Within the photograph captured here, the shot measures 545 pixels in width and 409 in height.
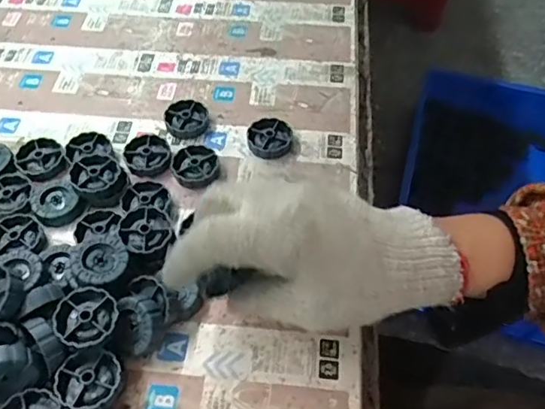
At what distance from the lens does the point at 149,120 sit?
49.0cm

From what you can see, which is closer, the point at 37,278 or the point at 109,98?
the point at 37,278

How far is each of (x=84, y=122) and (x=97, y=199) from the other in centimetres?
9.7

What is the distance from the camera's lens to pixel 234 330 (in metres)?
0.376

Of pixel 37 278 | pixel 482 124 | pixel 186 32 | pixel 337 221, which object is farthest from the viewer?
pixel 482 124

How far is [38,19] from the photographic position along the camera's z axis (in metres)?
0.575

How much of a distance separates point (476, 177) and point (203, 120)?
33.44 inches

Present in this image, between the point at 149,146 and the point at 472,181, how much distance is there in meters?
0.886

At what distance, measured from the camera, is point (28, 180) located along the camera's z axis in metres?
0.440

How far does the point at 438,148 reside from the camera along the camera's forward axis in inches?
45.96

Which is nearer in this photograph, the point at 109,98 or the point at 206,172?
the point at 206,172

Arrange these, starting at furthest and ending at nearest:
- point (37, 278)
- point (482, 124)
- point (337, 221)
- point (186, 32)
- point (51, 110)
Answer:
1. point (482, 124)
2. point (186, 32)
3. point (51, 110)
4. point (37, 278)
5. point (337, 221)

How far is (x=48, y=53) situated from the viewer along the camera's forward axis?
543 millimetres

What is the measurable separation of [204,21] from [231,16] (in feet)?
0.096

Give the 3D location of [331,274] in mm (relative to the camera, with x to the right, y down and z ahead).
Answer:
(33, 39, 305)

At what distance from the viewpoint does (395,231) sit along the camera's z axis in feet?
1.064

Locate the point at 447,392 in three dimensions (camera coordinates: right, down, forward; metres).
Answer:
(0.139, 0.149, 0.434)

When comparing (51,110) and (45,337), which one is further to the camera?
(51,110)

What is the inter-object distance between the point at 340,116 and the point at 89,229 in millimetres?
238

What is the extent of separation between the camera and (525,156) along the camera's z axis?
4.034ft

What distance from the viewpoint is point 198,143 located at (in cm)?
47.6

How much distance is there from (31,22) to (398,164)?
0.914m

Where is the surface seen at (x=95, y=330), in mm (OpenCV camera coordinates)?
(-112, 80, 340)
